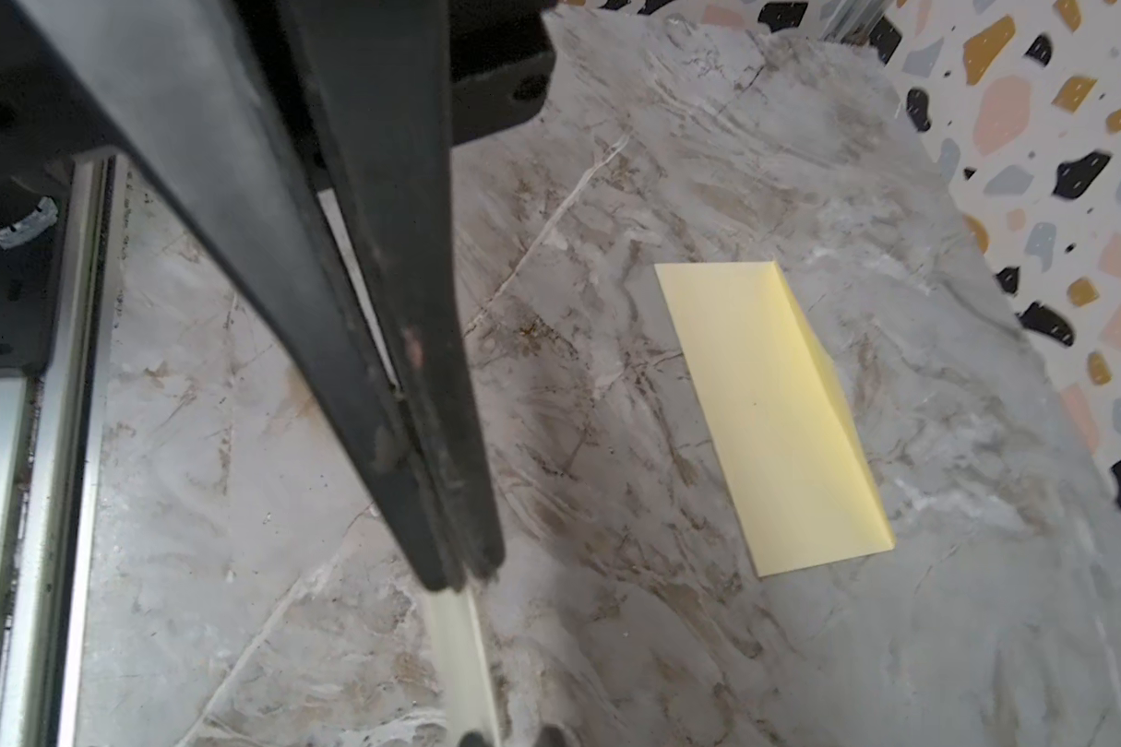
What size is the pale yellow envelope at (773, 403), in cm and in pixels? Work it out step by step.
True size ≈ 21.8 cm
Endpoints: (727, 263), (827, 562)
Apparent size = √((827 - 727)² + (562 - 263)²) = 315 px
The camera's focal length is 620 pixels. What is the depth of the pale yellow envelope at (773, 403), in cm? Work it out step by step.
Depth = focal length · true size / apparent size = 620 · 21.8 / 315 = 42.9 cm
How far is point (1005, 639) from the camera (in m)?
0.409
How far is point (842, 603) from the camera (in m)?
0.389
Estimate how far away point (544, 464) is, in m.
0.376
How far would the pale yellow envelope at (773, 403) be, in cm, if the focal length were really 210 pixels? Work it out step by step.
Depth = focal length · true size / apparent size = 210 · 21.8 / 315 = 14.5 cm
